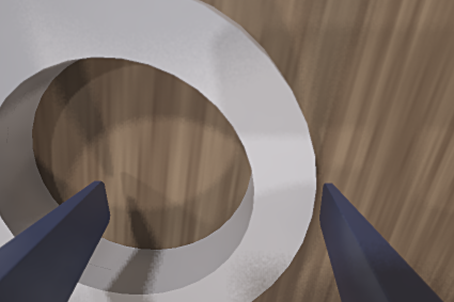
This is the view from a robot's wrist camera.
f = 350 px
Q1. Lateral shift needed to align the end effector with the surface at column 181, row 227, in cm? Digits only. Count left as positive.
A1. 1.4

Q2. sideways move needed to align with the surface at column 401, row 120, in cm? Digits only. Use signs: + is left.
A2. -6.2

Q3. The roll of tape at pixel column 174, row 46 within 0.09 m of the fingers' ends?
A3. yes

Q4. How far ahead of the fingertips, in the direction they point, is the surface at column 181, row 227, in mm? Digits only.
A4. 12

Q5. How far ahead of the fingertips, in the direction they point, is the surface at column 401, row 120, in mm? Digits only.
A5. 13

